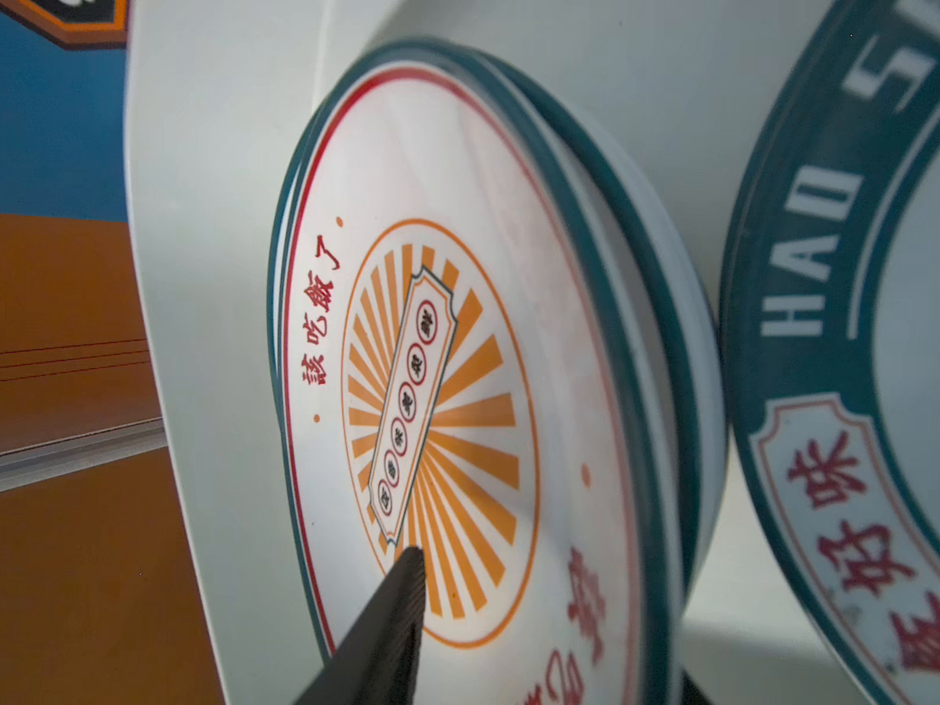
Question: L/R offset to the larger plate at (900, 285) from the tips? A rough figure will do.
Answer: The sideways correction needed to align the end effector with the larger plate at (900, 285) is 3 in right.

Question: Depth to the larger plate at (900, 285), please. A rough figure will do.
Answer: The distance from the camera to the larger plate at (900, 285) comes out to 3 in.

